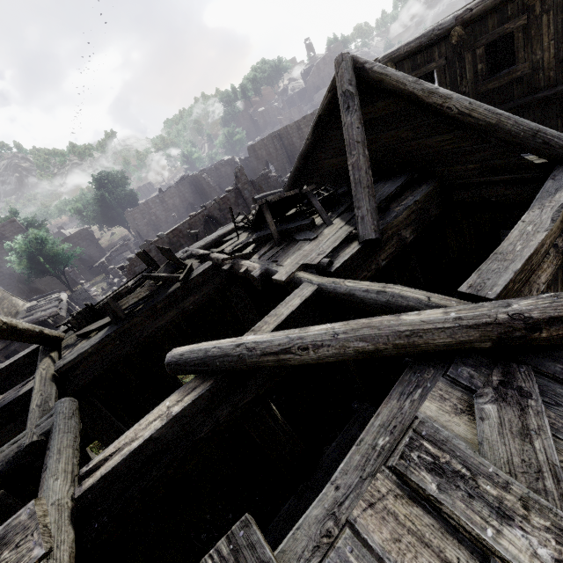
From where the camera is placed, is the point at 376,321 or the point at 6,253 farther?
the point at 6,253

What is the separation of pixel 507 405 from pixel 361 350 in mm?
1261

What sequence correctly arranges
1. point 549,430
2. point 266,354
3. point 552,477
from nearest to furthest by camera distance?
point 552,477 < point 549,430 < point 266,354

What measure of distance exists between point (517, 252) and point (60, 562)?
6206 mm

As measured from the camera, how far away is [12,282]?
3428cm

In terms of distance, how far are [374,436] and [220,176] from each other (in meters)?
46.1

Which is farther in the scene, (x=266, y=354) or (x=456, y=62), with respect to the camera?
(x=456, y=62)

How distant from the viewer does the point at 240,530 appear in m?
2.09

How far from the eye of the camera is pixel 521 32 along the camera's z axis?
7.69m

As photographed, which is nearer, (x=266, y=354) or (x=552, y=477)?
(x=552, y=477)

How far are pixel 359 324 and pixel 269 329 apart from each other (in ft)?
5.59

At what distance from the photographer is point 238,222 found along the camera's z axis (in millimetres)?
8828

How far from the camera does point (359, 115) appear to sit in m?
6.09

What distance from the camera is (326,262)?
5.25 m

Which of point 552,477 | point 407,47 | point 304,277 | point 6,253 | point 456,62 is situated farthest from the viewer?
point 6,253

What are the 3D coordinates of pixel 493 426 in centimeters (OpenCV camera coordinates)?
(168, 115, 223)

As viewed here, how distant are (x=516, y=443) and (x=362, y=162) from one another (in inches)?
203

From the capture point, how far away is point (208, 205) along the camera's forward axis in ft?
73.6

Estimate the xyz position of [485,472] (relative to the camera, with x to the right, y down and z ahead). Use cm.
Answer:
(144, 135, 198)

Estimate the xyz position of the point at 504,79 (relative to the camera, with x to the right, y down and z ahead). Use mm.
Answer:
(6678, -6046, 8430)

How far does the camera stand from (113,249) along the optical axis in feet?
112

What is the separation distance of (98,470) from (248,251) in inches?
213

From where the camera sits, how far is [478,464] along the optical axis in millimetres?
2031
